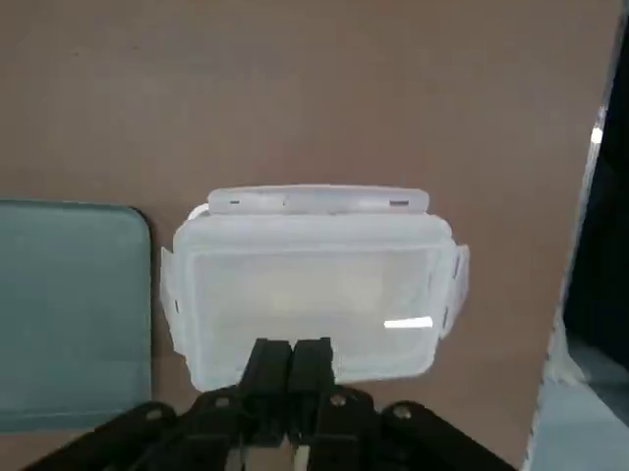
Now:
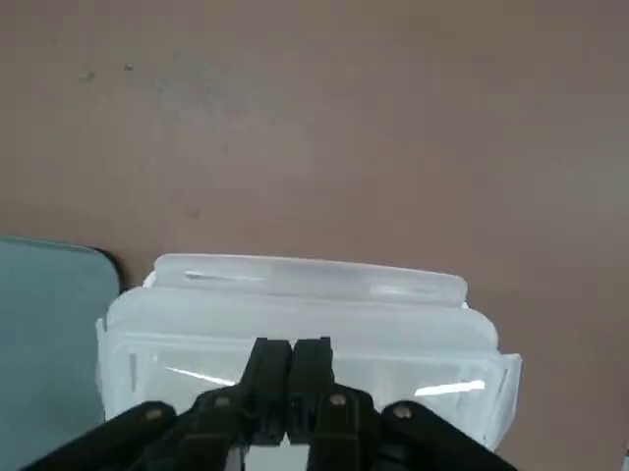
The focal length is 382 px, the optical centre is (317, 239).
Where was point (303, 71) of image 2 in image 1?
[283, 42]
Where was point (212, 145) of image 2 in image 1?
[213, 111]
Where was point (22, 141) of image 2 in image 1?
[46, 118]
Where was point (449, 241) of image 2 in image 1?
[411, 177]
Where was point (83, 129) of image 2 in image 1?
[99, 104]
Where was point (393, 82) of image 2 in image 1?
[358, 48]
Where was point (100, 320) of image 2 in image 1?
[137, 264]
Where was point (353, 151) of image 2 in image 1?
[330, 108]
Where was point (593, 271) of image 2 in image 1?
[522, 192]
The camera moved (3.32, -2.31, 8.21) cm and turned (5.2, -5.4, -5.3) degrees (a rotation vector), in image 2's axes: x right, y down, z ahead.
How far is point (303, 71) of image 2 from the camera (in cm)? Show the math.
In image 1: (283, 42)
Lens distortion: small
With the camera's turn undone = (283, 42) rotated by (-5.2, 5.4, 5.3) degrees = (336, 84)
Shift in x = 336 - 303 = 33 px
Pixels from centre = 336 - 317 = 19 px
Depth = (focal length * move right - pixels from centre * move ahead) / shift = (382 * 3.32 - 19 * 8.21) / 33 = (1268.24 - 155.99) / 33 = 1112.25 / 33 = 33.7 cm
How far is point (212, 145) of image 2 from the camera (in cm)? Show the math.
In image 1: (213, 111)
Lens distortion: small
With the camera's turn undone = (213, 111) rotated by (-5.2, 5.4, 5.3) degrees = (263, 144)
Shift in x = 263 - 212 = 51 px
Pixels from centre = 263 - 317 = -54 px
Depth = (focal length * move right - pixels from centre * move ahead) / shift = (382 * 3.32 - (-54) * 8.21) / 51 = (1268.24 - (-443.34)) / 51 = 1711.58 / 51 = 33.6 cm
